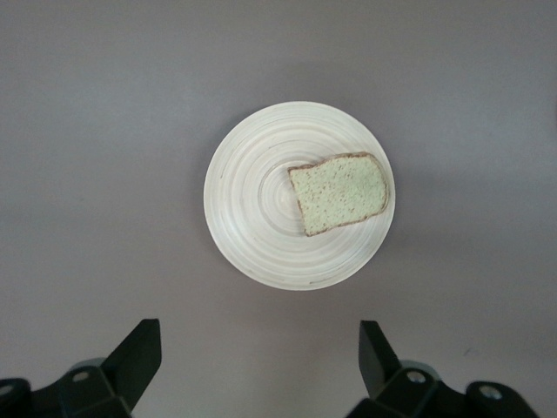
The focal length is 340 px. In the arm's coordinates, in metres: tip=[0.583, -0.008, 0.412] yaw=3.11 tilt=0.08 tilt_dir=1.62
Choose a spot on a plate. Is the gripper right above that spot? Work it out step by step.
Plate: pixel (252, 212)
Spot straight below the gripper: (273, 210)
Gap right in the image ≈ -0.034 m
Gap up in the image ≈ -0.003 m
Image right, in the arm's axes = (cos(yaw), sin(yaw)) = (cos(3.11), sin(3.11)) = (-1.000, 0.032)
Image up, in the arm's axes = (-sin(yaw), cos(yaw)) = (-0.032, -1.000)
Move = gap right × image right + gap up × image up = -0.034 × (-1.000, 0.032) + (-0.003) × (-0.032, -1.000) = (0.034, 0.002) m
Goal = tip + move = (0.583, -0.008) + (0.034, 0.002) = (0.617, -0.006) m
Distance to move = √(0.034² + 0.002²) = 0.034 m
Lined up (within 0.02 m)? 0.034 ≥ 0.02, so no
